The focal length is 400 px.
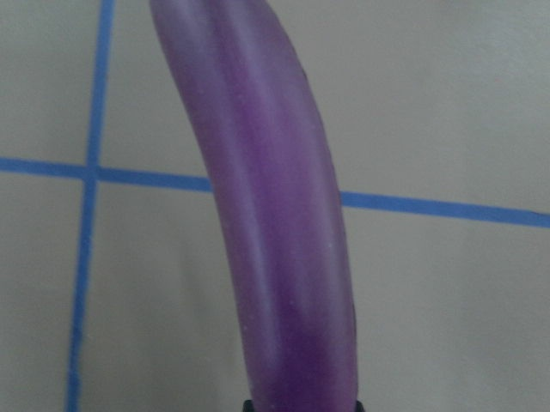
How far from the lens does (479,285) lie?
0.869ft

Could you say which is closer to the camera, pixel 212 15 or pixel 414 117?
pixel 212 15

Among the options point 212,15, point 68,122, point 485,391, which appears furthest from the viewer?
point 68,122

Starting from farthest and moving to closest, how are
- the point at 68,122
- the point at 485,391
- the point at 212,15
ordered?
the point at 68,122, the point at 485,391, the point at 212,15

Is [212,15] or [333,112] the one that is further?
[333,112]

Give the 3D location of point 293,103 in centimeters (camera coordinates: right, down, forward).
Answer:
(0.5, -2.8, 10.7)

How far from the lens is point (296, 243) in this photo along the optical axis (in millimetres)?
107

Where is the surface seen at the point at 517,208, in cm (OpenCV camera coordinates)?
(16.1, 0.0, 26.4)

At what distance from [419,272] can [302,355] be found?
178 millimetres

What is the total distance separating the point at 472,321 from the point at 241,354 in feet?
0.513

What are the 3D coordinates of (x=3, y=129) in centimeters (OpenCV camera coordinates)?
(-19.7, -5.7, 28.7)

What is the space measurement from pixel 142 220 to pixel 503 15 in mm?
283

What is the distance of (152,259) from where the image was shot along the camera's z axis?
0.278 meters

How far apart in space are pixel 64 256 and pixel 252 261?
0.738 ft

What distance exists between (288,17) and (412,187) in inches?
5.69

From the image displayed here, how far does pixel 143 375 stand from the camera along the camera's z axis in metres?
0.278

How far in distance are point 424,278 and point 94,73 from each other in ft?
0.887

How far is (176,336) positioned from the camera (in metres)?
0.277

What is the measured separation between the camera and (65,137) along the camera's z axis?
284 millimetres

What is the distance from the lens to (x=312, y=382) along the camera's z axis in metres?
0.116

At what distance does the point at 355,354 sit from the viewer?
5.03 inches

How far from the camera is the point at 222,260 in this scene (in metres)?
0.275

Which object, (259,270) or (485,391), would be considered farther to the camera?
(485,391)
